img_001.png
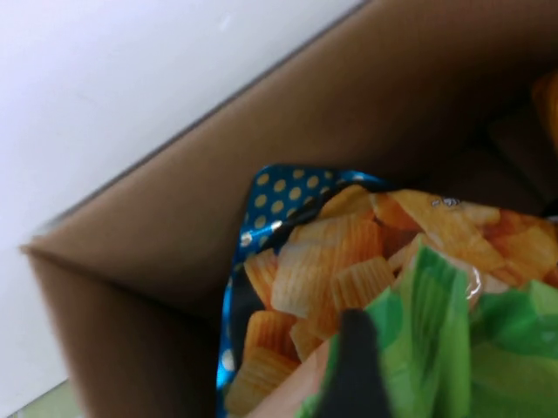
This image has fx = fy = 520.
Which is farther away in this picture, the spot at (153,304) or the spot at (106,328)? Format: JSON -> {"estimate": "spot at (153,304)"}
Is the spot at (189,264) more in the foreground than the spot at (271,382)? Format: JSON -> {"estimate": false}
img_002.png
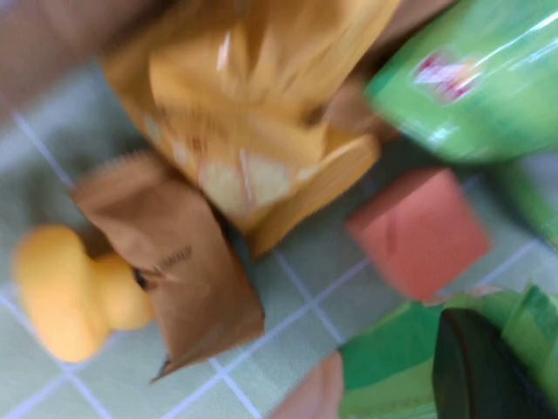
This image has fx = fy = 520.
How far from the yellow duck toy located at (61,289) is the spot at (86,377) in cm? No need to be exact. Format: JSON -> {"estimate_cm": 6}
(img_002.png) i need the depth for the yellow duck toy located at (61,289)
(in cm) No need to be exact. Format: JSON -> {"estimate_cm": 19}
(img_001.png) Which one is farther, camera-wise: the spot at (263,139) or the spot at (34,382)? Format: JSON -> {"estimate": "spot at (34,382)"}
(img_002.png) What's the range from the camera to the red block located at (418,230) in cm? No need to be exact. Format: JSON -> {"estimate_cm": 21}
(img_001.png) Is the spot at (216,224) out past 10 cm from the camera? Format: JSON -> {"estimate": true}
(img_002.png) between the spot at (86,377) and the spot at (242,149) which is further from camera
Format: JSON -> {"estimate": "spot at (86,377)"}
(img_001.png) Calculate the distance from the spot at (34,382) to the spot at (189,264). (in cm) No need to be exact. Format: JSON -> {"estimate_cm": 16}
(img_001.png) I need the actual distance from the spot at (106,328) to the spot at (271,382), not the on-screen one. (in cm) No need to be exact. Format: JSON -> {"estimate_cm": 7}
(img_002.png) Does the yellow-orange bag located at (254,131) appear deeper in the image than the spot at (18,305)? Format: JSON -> {"estimate": false}
